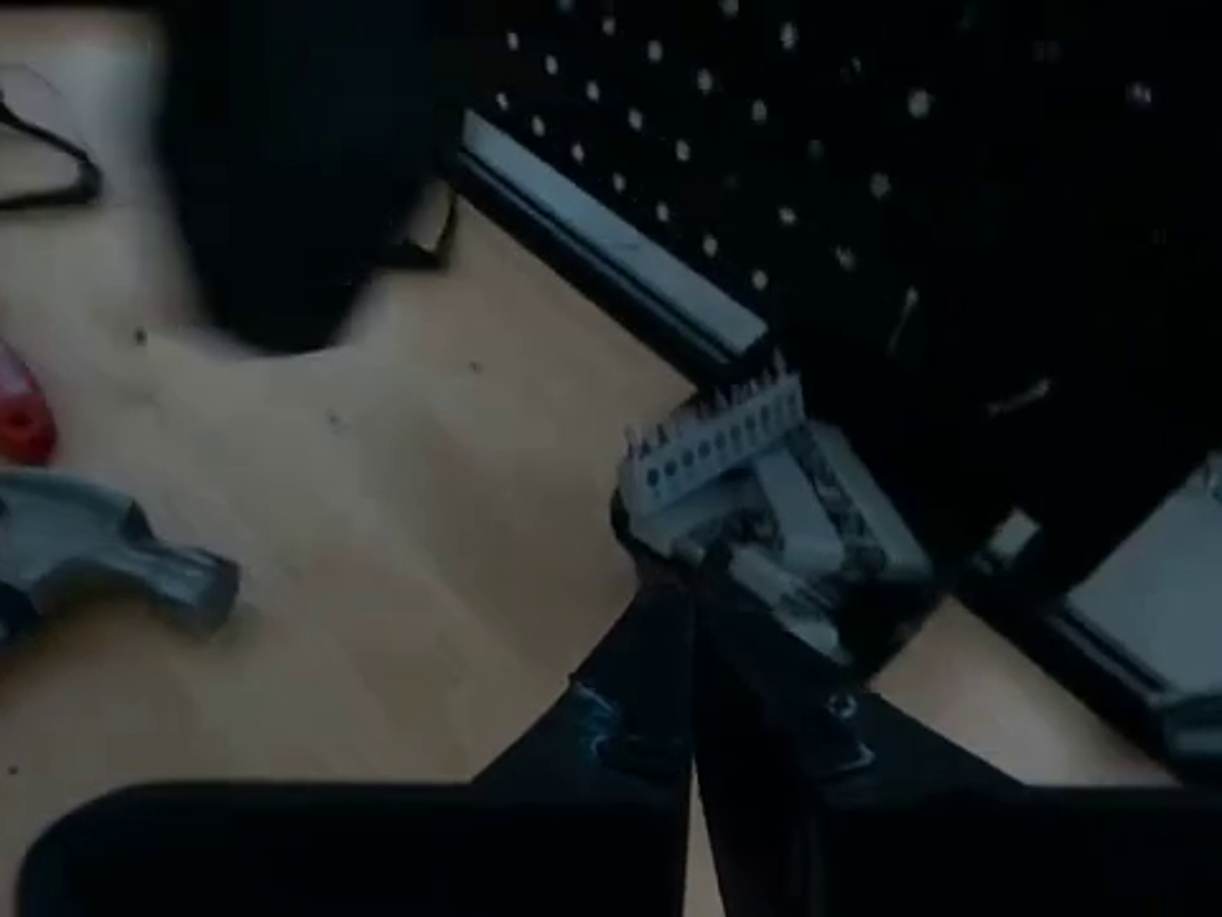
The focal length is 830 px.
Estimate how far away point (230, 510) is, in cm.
28.9
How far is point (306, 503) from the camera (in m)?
0.299
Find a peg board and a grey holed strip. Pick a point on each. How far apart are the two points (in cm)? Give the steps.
Peg board: pixel (1034, 202), depth ≈ 29.0 cm
Grey holed strip: pixel (711, 436), depth ≈ 27.1 cm
Gap in the image plane ≈ 14.4 cm
Depth gap = 29.0 - 27.1 = 1.9 cm
Straight-line distance = sqrt(gap in the image plane^2 + depth gap^2) = sqrt(14.4^2 + 1.9^2) = 14.5 cm
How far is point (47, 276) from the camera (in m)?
0.354
